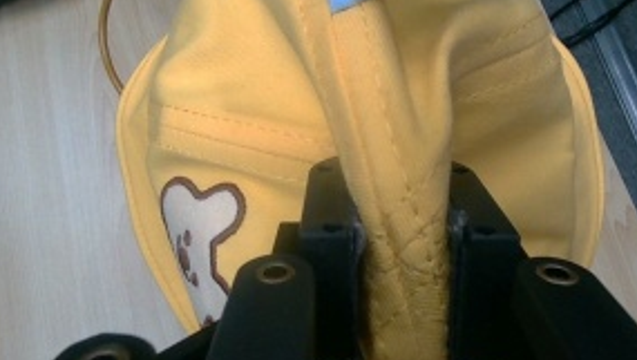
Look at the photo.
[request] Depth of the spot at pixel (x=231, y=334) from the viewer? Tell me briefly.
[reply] Roughly 60 millimeters from the viewpoint.
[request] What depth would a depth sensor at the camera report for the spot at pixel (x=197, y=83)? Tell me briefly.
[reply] About 140 millimeters from the camera.
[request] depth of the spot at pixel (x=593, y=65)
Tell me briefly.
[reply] About 1263 millimeters.
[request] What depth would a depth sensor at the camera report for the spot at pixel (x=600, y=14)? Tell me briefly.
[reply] That's 1313 millimeters.
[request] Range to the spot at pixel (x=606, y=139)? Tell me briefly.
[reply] That's 1206 millimeters.
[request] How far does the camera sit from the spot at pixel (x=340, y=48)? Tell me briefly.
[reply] 84 millimeters.
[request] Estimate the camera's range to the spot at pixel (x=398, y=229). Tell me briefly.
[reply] That's 84 millimeters.
